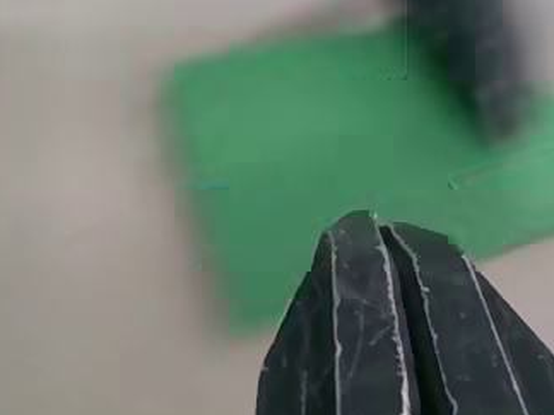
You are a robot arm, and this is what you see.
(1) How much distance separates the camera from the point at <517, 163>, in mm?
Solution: About 161 mm.
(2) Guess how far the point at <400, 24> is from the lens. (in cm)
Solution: About 18.5 cm.
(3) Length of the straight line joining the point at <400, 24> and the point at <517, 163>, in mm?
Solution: About 53 mm.
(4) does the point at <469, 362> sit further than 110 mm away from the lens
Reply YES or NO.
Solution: NO.
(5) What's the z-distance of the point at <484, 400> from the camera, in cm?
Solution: About 6.0 cm.
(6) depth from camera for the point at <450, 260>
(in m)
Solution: About 0.076 m.
